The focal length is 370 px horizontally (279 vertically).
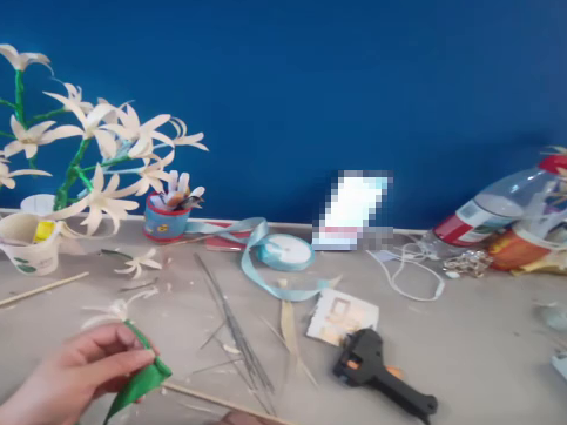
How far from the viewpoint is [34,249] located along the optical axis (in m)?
0.364

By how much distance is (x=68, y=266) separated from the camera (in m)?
0.427

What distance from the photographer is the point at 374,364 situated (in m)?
0.449

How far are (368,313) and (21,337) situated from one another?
43.5 centimetres

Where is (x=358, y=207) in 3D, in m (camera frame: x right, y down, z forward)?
(0.097, -0.008, 0.578)

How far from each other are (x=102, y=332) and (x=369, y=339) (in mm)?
325

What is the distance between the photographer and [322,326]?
1.592 feet

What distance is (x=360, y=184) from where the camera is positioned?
0.572 meters

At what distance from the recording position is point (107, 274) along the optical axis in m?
0.437

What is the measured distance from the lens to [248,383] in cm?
39.1

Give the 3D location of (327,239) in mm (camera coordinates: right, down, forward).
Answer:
(60, 54, 595)

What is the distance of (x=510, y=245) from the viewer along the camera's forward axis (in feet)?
2.252

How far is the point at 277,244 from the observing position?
0.561m

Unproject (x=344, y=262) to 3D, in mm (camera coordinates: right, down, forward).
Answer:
(86, 102, 610)
